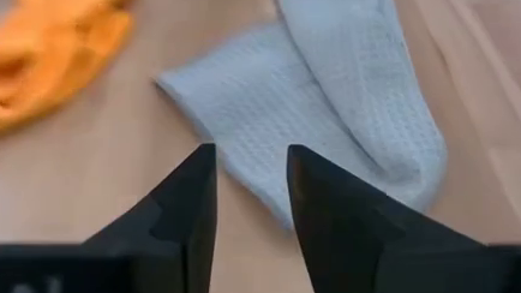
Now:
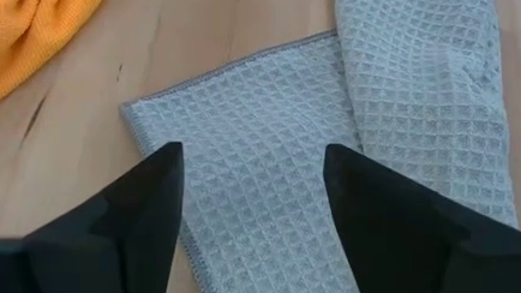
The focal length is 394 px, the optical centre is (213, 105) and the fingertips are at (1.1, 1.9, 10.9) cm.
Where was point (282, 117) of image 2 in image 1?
[256, 63]
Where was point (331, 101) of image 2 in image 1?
[286, 50]
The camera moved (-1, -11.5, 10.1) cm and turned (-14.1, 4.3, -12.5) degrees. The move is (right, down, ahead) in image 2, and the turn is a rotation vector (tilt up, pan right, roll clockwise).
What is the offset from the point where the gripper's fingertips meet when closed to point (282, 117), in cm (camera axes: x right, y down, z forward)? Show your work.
Same point in image 1: (256, 63)
Lens distortion: small
Corrected for the turn = (256, 63) rotated by (14.1, -4.3, 12.5) degrees = (247, -31)
Parallax in y = -31 - 117 = -148 px
Pixels from centre = -31 - 105 = -136 px
Depth = (focal length · move down - pixels from centre · move ahead) / parallax = (394 · (-11.5) - (-136) · 10.1) / (-148) = (-4531 - (-1373.6)) / (-148) = -3157.4 / (-148) = 21.3 cm
Right of the camera = (x - centre x) · depth / focal length = (282 - 213) · 21.3 / 394 = 3.7 cm
Down from the camera = (y - centre y) · depth / focal length = (117 - 105) · 21.3 / 394 = 0.6 cm
From the fingertips = (right, down, depth) - fingertips = (3.7, 0.6, 21.3) - (1.1, 1.9, 10.9) = (2.6, -1.3, 10.4) cm
Between the fingers? no
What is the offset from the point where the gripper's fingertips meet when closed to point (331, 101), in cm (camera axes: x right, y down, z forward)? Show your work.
Same point in image 1: (286, 50)
Lens distortion: small
Corrected for the turn = (286, 50) rotated by (14.1, -4.3, 12.5) degrees = (281, -37)
Parallax in y = -37 - 101 = -138 px
Pixels from centre = -37 - 105 = -142 px
Depth = (focal length · move down - pixels from centre · move ahead) / parallax = (394 · (-11.5) - (-142) · 10.1) / (-138) = (-4531 - (-1434.2)) / (-138) = -3096.8 / (-138) = 22.4 cm
Right of the camera = (x - centre x) · depth / focal length = (331 - 213) · 22.4 / 394 = 6.7 cm
Down from the camera = (y - centre y) · depth / focal length = (101 - 105) · 22.4 / 394 = -0.2 cm
From the fingertips = (right, down, depth) - fingertips = (6.7, -0.2, 22.4) - (1.1, 1.9, 10.9) = (5.6, -2.1, 11.5) cm
Between the fingers? no
